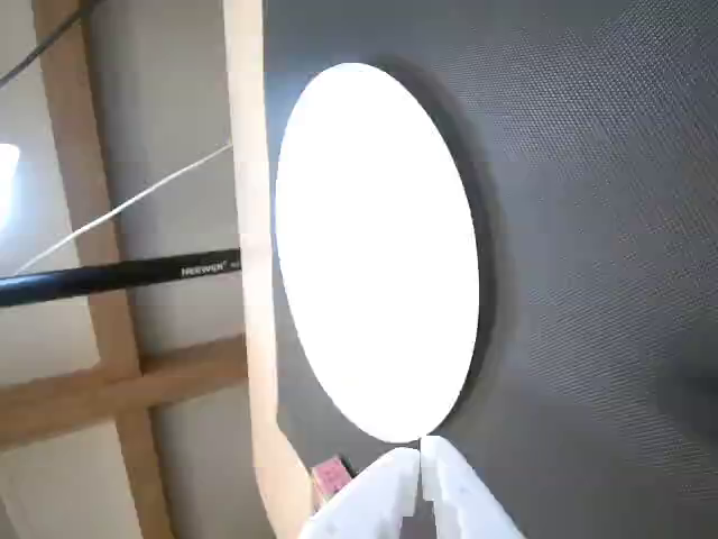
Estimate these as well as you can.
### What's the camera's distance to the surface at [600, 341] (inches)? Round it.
4 in

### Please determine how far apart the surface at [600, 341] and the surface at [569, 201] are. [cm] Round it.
4 cm

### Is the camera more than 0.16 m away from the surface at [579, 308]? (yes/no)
no

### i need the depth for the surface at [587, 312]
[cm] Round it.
11 cm

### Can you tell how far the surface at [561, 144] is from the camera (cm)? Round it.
10 cm

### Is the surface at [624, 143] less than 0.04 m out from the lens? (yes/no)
no

